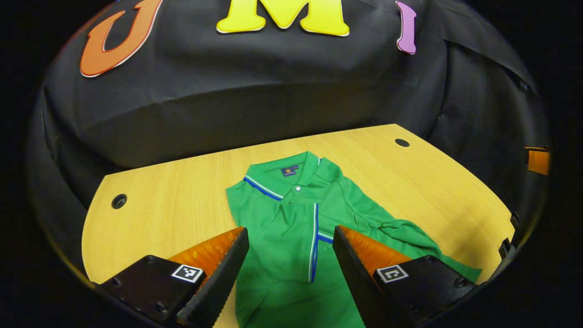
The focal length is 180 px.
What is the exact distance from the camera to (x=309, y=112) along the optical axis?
1.520ft

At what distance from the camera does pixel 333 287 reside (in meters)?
0.170

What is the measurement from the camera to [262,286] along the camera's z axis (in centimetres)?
17.5

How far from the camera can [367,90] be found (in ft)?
1.520

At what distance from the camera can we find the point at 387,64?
0.415 meters

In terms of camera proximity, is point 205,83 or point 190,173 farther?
point 190,173

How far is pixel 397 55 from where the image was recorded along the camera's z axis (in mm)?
398

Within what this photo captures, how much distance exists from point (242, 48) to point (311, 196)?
387 millimetres

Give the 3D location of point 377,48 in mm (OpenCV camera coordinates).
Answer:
(252, -385, 364)

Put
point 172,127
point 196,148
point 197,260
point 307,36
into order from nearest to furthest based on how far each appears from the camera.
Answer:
point 197,260
point 307,36
point 172,127
point 196,148

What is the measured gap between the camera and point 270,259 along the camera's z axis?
214mm

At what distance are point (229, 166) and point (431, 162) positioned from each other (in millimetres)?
552

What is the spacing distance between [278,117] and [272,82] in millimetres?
108

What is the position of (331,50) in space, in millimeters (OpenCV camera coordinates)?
(101, -332, 356)

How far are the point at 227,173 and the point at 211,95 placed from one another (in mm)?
210

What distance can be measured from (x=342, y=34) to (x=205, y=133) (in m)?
0.466

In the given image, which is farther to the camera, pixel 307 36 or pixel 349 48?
pixel 349 48

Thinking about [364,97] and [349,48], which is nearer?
[349,48]

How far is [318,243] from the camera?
23.4 centimetres

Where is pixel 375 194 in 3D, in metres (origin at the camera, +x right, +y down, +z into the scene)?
(0.161, 0.068, 0.306)

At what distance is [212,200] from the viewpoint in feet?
1.007

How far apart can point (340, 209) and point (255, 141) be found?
0.304 metres

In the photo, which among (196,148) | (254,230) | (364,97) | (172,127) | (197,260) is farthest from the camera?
(364,97)
